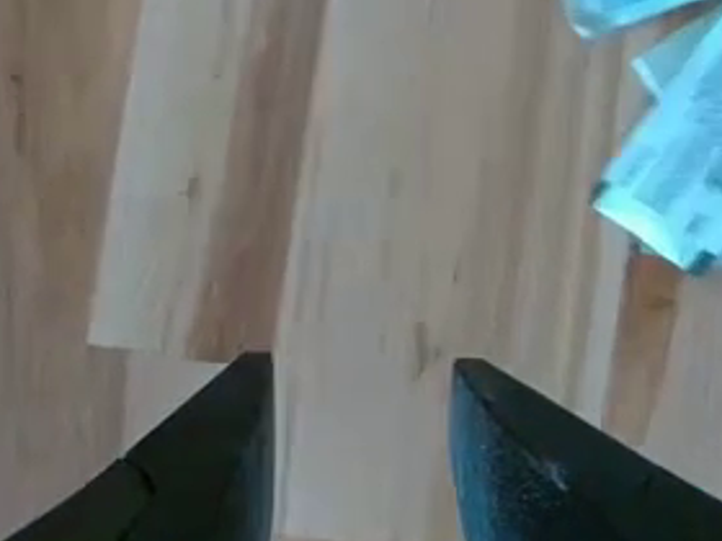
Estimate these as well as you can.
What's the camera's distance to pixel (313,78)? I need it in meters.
0.202 m.

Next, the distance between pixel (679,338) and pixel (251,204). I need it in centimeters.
11.6 cm.

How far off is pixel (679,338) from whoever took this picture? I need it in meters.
0.224 m.

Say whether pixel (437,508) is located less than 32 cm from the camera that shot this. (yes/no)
Yes.

